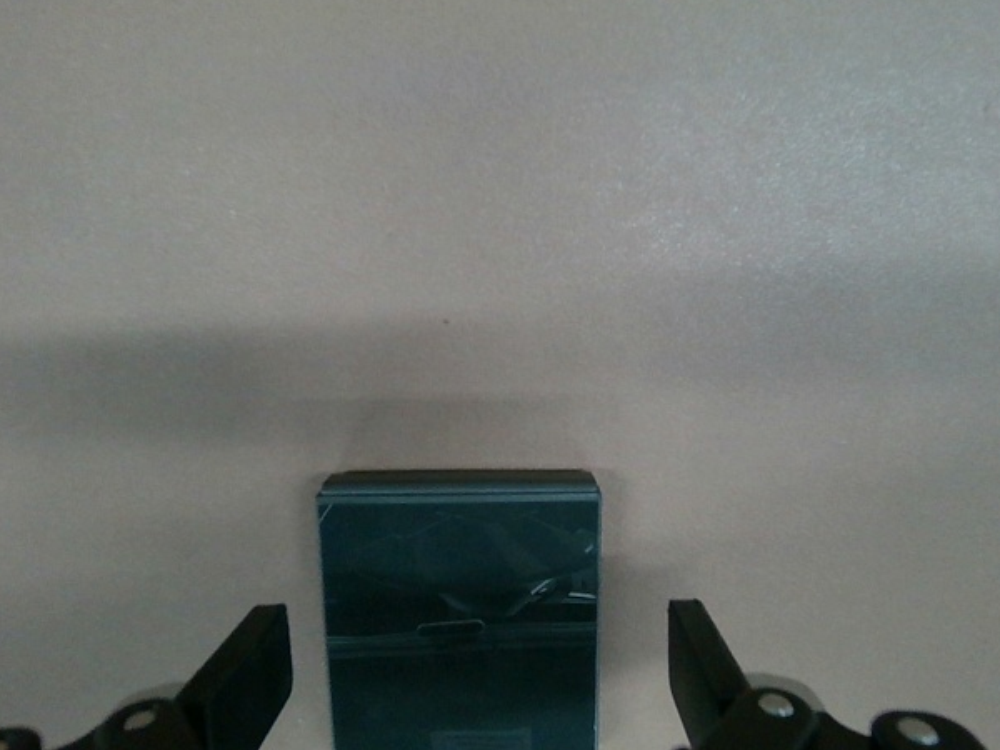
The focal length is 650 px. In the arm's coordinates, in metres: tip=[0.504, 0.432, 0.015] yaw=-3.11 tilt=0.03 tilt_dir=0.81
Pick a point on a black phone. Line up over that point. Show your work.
Black phone: pixel (460, 545)
Where the gripper would land: (479, 614)
Offset right in the image ≈ -0.004 m
Offset up in the image ≈ 0.019 m
Image right, in the arm's axes = (cos(yaw), sin(yaw)) = (cos(-3.11), sin(-3.11)) = (-1.000, -0.032)
Image up, in the arm's axes = (-sin(yaw), cos(yaw)) = (0.032, -1.000)
Move = offset right * image right + offset up * image up = -0.004 * (-1.000, -0.032) + 0.019 * (0.032, -1.000) = (0.005, -0.019) m
New position = tip + move = (0.504, 0.432) + (0.005, -0.019) = (0.509, 0.413) m
Distance to move = sqrt(0.005^2 + (-0.019)^2) = 0.01965 m
Lined up before moving (within 0.02 m)? 0.01965 < 0.02, so yes
